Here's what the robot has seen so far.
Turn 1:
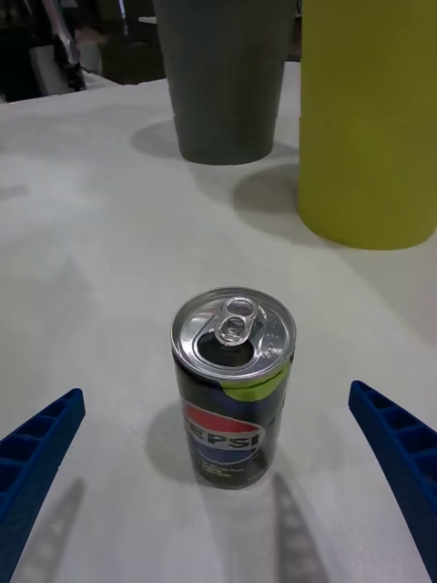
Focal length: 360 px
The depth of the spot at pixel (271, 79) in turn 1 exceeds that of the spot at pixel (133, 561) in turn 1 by 31.2 centimetres.
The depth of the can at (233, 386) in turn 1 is 13.2 centimetres.
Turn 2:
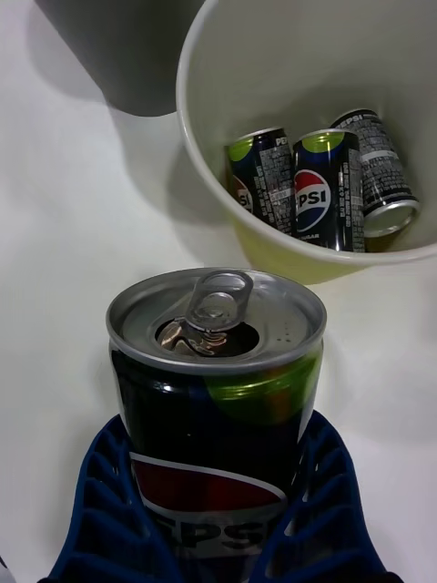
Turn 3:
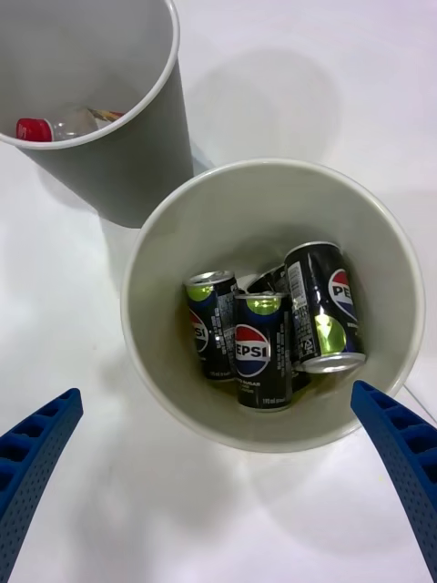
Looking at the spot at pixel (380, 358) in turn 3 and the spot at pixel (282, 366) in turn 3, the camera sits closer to the spot at pixel (380, 358) in turn 3.
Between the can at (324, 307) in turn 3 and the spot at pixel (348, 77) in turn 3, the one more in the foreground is the can at (324, 307) in turn 3.
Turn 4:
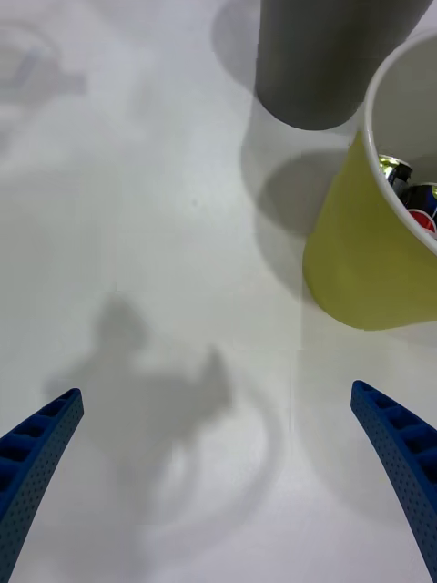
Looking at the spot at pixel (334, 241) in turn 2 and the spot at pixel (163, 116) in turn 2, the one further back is the spot at pixel (163, 116) in turn 2.
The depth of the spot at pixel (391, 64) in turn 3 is 53.9 centimetres.
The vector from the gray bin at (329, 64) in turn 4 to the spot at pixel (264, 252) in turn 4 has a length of 21.7 centimetres.
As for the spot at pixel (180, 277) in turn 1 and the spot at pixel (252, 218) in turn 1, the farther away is the spot at pixel (252, 218) in turn 1.
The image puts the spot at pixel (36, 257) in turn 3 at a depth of 52.0 centimetres.
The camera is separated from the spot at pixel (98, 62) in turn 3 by 40.8 centimetres.
